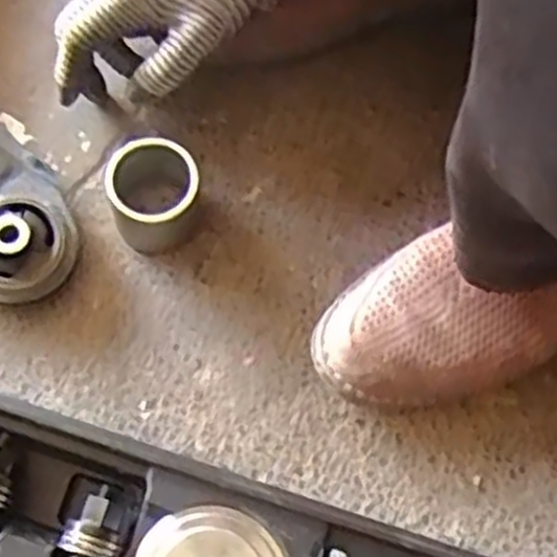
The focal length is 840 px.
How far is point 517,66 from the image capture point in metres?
0.156

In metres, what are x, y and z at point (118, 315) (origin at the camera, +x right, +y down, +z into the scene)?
(-0.104, 0.024, 0.537)

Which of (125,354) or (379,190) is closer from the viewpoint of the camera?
(125,354)

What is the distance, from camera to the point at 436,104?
2.052 feet

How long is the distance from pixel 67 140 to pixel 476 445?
1.112ft

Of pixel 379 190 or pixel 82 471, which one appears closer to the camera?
pixel 82 471

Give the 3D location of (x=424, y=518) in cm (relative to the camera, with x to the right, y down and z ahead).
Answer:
(8.7, 14.5, 51.3)

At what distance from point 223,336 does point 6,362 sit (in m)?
0.139

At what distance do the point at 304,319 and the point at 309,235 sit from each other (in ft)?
0.193

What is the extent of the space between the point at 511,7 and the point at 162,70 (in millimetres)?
398

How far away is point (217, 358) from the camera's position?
53.5 cm

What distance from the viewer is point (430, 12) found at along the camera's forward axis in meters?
0.632

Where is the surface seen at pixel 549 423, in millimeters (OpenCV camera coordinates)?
(167, 90, 538)

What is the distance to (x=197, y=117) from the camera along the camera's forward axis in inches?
23.34

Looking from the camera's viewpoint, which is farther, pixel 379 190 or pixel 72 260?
pixel 379 190

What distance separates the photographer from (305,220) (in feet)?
1.871

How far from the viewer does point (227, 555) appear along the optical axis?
452 mm

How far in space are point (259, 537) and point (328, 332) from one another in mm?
129

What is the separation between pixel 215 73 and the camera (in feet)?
1.944

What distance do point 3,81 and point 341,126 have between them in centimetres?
24.2

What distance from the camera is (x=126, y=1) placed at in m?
0.522
